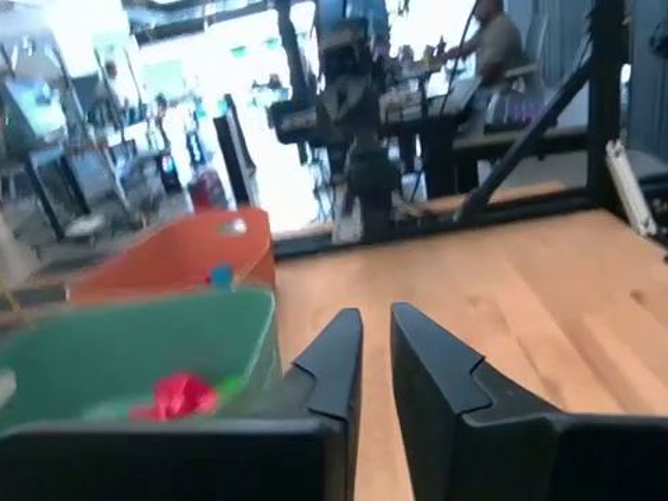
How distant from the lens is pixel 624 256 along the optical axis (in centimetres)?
57.5

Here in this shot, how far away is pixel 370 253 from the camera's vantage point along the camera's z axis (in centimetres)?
74.0

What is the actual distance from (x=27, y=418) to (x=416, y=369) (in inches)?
19.41

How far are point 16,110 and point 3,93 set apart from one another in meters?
0.158

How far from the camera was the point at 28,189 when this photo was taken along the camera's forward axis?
411.4cm

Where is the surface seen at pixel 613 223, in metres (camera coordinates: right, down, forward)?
(0.416, -0.040, 0.669)

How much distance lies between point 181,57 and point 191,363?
406.5 cm

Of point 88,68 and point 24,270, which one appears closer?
point 24,270

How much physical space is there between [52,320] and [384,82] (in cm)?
44.7

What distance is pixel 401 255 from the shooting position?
71.1 cm

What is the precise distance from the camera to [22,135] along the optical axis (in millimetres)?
3842

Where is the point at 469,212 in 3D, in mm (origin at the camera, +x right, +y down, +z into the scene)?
(225, -63, 750)

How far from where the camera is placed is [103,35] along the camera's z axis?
3919 millimetres

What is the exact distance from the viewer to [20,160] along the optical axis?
12.714 ft

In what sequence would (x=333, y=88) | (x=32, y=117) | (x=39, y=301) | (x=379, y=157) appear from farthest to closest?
1. (x=32, y=117)
2. (x=39, y=301)
3. (x=379, y=157)
4. (x=333, y=88)

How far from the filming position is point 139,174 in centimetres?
425.9

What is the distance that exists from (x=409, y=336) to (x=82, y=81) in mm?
4730

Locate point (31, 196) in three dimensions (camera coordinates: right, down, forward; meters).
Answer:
(-2.815, -0.498, 4.148)

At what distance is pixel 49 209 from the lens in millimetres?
3936

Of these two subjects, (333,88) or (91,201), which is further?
(91,201)

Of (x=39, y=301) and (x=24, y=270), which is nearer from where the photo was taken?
(x=39, y=301)

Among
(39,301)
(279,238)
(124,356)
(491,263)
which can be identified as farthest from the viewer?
(39,301)

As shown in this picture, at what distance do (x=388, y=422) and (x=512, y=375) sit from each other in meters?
0.127
